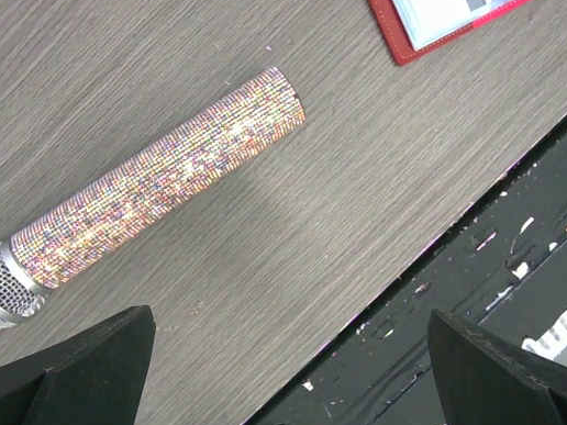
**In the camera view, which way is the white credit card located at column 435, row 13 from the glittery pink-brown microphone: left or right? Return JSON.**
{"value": "right"}

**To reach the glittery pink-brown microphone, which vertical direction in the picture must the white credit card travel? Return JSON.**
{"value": "down"}

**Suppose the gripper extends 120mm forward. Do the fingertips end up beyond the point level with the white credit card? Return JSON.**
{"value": false}

